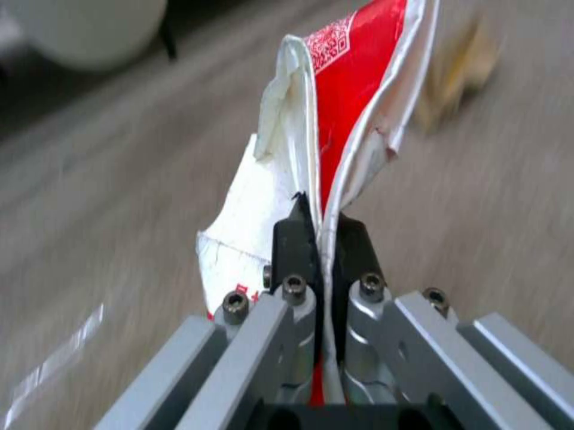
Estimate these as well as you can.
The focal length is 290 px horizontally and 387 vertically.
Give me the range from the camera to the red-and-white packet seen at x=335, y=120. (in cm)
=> 13.1 cm
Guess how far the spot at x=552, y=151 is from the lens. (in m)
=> 0.300 m
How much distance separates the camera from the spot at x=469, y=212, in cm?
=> 27.9 cm
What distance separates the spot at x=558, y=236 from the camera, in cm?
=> 24.6 cm
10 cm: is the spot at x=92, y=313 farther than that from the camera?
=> yep
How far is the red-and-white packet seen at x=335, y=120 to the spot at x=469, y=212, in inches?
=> 8.5 in
